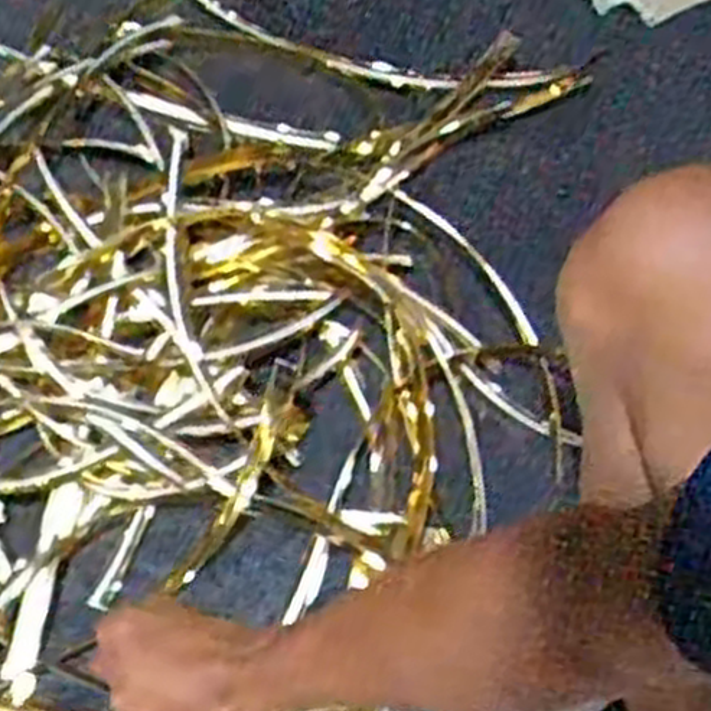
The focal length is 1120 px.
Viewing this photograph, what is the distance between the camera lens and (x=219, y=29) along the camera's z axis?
87.2cm

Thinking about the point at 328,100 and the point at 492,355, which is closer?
the point at 492,355

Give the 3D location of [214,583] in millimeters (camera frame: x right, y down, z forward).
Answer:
(-92, 148, 720)

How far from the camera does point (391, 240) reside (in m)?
0.810

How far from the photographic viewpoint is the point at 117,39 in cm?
85.2

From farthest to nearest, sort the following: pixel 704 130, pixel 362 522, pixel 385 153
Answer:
1. pixel 704 130
2. pixel 385 153
3. pixel 362 522

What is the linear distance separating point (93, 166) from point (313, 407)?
0.811 feet

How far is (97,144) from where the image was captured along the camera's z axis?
2.683ft

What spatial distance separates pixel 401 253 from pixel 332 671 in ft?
1.125

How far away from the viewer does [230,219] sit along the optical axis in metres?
0.786

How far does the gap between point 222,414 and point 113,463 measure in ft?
0.259

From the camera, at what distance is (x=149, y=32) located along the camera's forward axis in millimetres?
837

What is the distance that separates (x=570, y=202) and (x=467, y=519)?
27.8 cm

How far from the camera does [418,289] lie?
811mm

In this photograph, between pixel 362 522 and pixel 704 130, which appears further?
pixel 704 130

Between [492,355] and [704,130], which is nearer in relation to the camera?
[492,355]

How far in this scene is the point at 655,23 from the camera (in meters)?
0.909

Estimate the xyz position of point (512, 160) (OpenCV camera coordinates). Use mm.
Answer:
(120, -149, 871)

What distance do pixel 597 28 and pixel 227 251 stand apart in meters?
0.351

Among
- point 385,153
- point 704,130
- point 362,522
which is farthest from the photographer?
point 704,130

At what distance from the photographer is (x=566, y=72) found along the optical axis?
0.860 metres

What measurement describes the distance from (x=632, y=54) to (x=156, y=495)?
1.634 feet

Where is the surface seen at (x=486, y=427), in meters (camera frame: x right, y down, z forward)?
(0.089, 0.050, 0.774)
